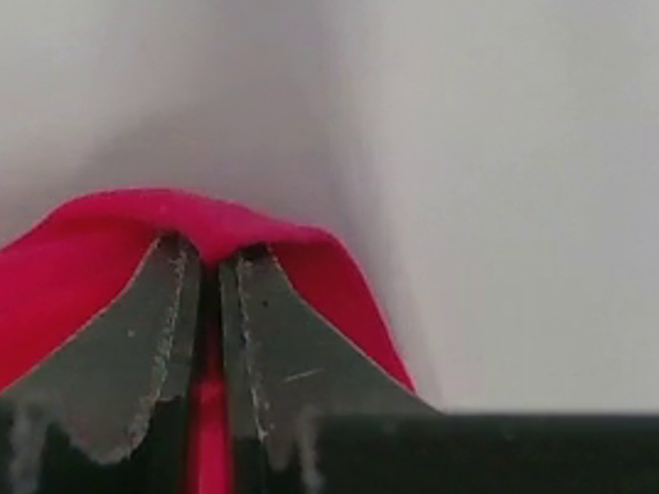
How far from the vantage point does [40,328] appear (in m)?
0.159

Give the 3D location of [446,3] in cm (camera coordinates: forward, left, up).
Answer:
(14.6, -1.8, 3.7)

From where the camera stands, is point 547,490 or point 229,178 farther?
point 229,178

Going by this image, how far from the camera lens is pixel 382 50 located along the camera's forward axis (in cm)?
14.9

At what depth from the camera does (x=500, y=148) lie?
0.151 meters

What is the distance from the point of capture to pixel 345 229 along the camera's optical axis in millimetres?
156

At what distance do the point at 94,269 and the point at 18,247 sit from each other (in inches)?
0.56

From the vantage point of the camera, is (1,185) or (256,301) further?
(1,185)

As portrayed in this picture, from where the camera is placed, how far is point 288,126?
15.3 cm

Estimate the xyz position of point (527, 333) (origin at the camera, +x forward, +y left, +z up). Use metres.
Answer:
(0.159, -0.031, -0.013)

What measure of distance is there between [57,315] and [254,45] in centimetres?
5.5

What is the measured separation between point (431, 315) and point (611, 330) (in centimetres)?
2.7

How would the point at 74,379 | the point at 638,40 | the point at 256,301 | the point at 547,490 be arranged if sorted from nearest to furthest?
1. the point at 547,490
2. the point at 74,379
3. the point at 256,301
4. the point at 638,40

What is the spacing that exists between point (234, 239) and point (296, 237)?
2.2cm

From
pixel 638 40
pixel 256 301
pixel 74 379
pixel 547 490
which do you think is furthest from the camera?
pixel 638 40

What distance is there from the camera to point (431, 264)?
15.7 centimetres

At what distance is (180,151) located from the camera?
0.155 metres

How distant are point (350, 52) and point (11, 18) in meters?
0.056

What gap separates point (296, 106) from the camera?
15.2 centimetres

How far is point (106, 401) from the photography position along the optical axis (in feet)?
0.261

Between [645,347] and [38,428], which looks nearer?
[38,428]

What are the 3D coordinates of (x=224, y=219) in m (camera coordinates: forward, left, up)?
(0.143, 0.016, 0.004)

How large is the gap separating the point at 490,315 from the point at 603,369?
1.9cm
